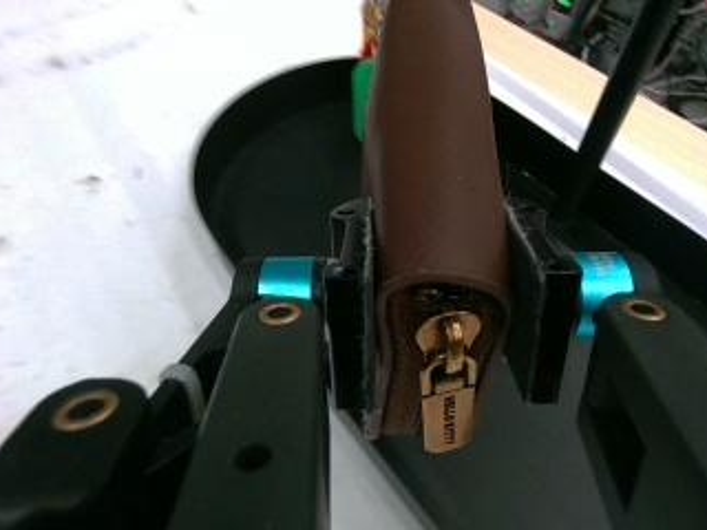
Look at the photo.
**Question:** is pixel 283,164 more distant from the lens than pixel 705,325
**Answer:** Yes.

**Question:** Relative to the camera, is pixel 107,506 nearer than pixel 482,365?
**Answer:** Yes.

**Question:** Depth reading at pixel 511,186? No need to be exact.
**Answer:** 0.24 m.

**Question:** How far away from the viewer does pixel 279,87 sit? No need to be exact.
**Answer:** 0.26 m.

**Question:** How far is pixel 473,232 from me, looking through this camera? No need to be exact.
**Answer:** 0.09 m.

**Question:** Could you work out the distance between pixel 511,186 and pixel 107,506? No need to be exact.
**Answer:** 0.23 m.

